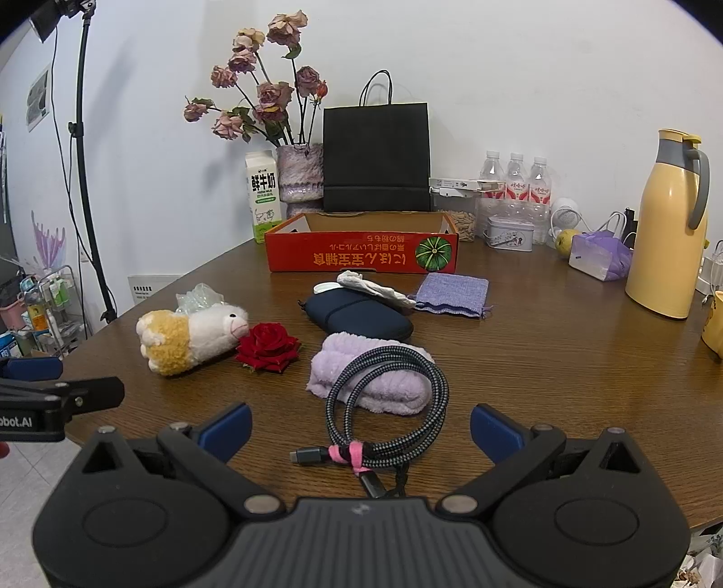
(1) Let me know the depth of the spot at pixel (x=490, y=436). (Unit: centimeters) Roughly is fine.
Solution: The depth is 11 centimeters.
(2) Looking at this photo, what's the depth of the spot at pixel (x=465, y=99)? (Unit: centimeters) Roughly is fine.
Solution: About 66 centimeters from the camera.
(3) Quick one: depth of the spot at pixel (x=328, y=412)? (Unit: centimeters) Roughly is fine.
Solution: The camera is 23 centimeters from the spot at pixel (x=328, y=412).
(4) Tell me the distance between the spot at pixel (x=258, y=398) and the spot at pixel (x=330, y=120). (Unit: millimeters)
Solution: It comes to 670 millimeters.
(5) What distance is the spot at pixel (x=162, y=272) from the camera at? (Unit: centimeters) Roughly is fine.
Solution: The camera is 113 centimeters from the spot at pixel (x=162, y=272).
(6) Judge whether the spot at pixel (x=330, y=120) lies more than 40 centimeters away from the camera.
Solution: yes
